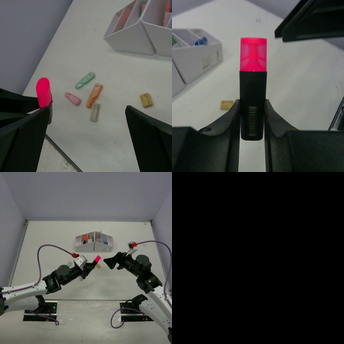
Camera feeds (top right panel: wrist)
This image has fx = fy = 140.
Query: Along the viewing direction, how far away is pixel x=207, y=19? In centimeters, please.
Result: 58.8
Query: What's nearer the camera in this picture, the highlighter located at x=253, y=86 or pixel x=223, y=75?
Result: highlighter located at x=253, y=86
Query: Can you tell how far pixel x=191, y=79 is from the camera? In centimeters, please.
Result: 39.7
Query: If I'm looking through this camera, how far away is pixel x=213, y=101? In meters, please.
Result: 0.381
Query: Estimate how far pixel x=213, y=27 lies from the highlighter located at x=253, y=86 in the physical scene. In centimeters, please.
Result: 52.5
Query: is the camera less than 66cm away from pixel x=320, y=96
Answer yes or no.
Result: yes
